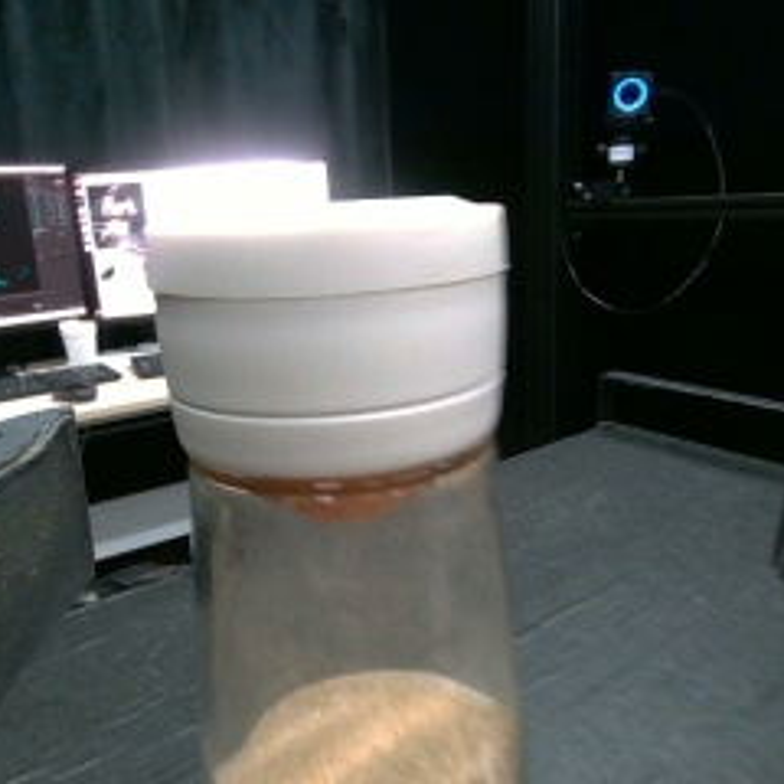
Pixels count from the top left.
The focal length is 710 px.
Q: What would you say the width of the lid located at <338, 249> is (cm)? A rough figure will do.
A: Around 1 cm across.
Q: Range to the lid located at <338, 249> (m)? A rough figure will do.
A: Depth: 0.09 m.
